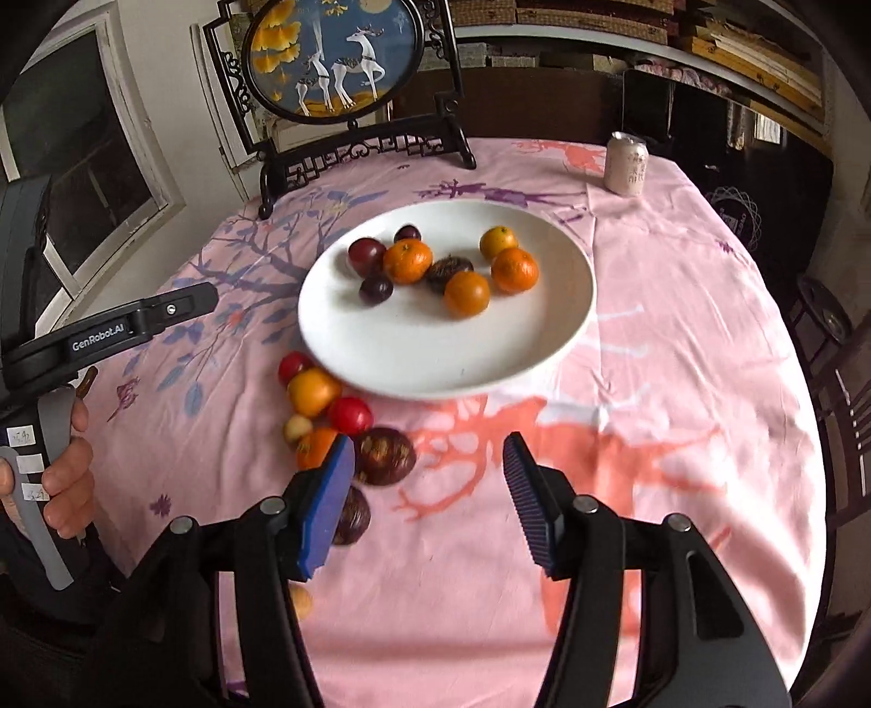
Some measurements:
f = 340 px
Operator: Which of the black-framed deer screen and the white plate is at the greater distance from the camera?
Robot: The black-framed deer screen is more distant.
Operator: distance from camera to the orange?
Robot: Estimated at 9.9 inches.
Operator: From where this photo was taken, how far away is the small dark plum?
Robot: The depth is 11.1 inches.
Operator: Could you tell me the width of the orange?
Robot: Looks like 1.4 inches.
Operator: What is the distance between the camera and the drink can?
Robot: Roughly 14.0 inches from the viewpoint.
